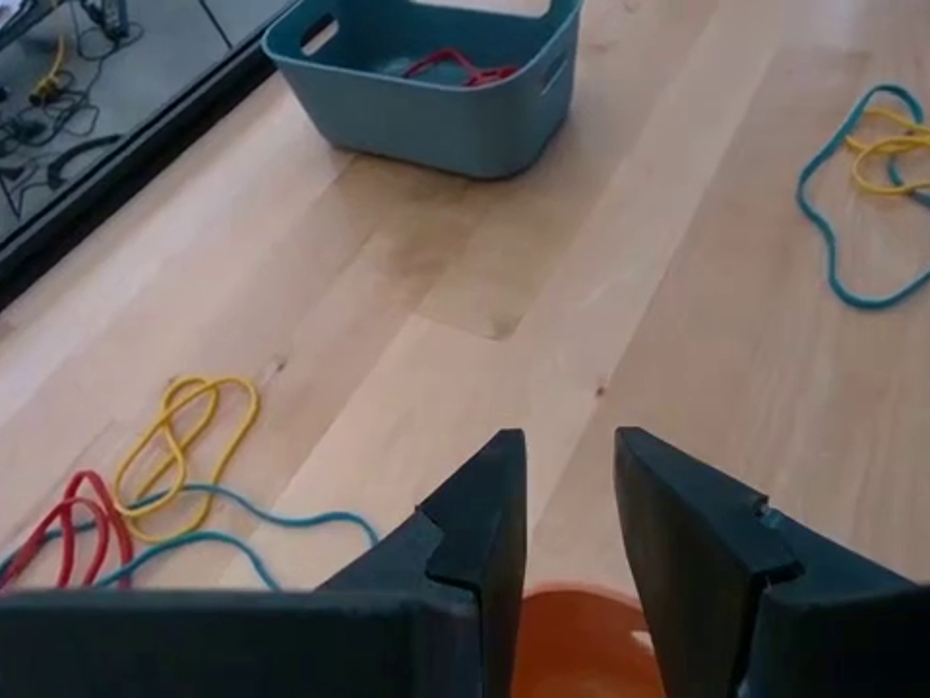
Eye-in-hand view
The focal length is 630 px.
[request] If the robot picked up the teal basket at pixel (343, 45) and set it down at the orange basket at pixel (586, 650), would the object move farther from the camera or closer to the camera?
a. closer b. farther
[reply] a.
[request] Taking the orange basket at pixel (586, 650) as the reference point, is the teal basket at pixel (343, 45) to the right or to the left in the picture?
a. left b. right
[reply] a.
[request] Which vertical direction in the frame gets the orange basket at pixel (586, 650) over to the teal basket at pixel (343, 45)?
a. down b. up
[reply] b.
